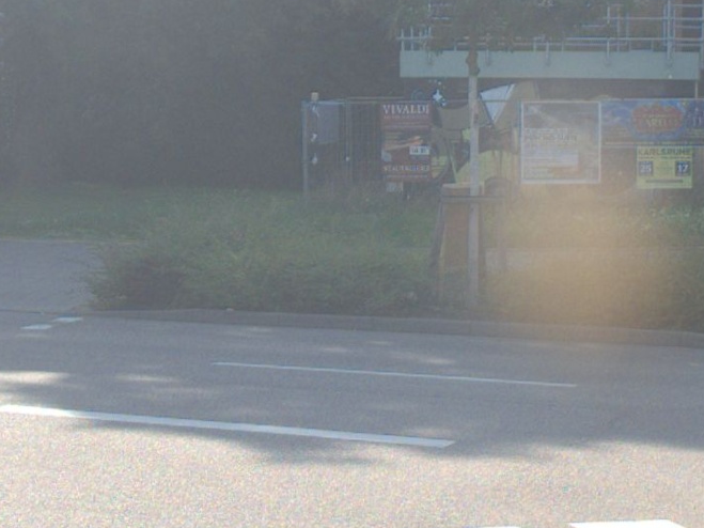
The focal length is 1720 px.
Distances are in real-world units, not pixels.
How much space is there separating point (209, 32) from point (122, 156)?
11045 mm

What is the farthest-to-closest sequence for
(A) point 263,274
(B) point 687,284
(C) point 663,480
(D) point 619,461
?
(A) point 263,274, (B) point 687,284, (D) point 619,461, (C) point 663,480

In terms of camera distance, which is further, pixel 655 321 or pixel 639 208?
pixel 639 208

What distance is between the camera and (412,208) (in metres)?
26.6

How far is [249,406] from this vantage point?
36.8ft

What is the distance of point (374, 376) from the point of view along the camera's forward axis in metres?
13.0

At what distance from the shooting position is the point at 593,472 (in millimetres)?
8918

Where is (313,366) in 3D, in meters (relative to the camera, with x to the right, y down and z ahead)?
(-0.30, 0.76, 13.65)

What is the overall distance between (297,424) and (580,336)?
5996mm

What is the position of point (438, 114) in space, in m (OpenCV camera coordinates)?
(1.39, -2.27, 27.51)

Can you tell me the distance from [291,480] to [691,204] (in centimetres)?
1814

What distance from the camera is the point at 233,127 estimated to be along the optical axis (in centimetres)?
3552

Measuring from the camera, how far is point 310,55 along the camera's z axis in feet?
115

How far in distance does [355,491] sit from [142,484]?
105 cm

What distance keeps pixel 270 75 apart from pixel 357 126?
2.25m

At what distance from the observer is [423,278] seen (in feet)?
55.4

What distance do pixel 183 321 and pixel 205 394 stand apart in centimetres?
547

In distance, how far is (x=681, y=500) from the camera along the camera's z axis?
27.0ft

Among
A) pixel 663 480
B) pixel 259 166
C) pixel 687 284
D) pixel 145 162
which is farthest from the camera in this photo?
pixel 145 162

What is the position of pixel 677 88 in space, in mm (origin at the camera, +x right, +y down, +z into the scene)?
(5105, -2618, 26809)

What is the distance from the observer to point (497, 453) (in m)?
9.57

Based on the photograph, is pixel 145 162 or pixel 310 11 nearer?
pixel 310 11

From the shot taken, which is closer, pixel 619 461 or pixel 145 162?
pixel 619 461
